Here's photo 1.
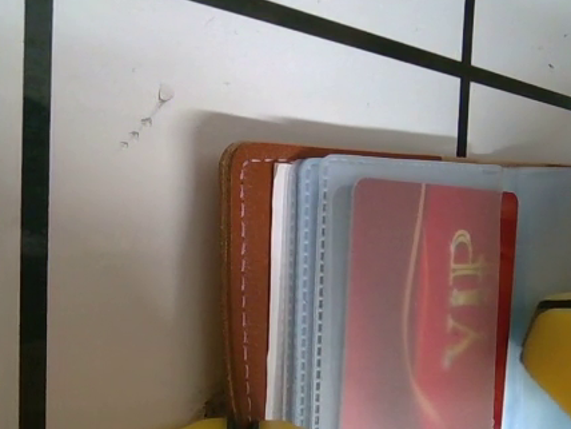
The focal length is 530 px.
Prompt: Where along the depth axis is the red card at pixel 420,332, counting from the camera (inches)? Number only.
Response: 4.3

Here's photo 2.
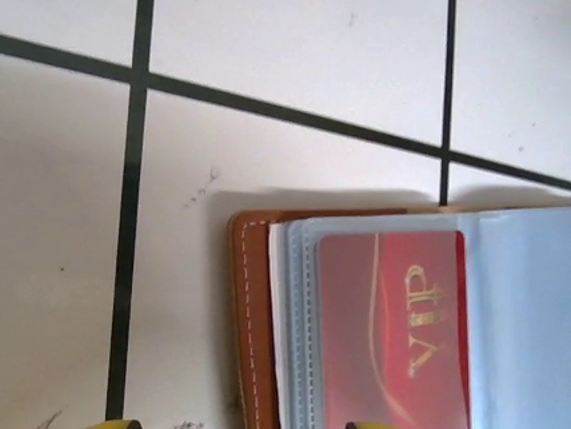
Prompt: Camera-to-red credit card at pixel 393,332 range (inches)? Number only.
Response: 5.4

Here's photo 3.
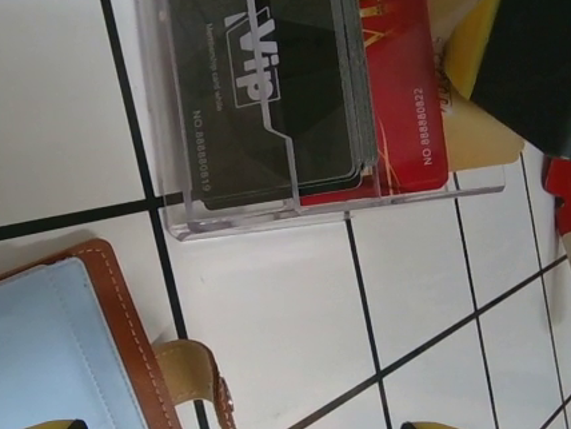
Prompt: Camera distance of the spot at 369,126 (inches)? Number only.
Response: 6.7

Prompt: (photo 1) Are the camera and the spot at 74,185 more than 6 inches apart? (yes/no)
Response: No

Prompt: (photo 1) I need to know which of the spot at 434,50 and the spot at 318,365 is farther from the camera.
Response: spot at 434,50

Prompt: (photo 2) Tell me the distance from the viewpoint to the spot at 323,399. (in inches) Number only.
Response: 4.9

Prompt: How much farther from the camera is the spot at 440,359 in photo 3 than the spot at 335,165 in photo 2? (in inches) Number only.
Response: 5.6

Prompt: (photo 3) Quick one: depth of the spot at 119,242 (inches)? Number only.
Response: 6.6

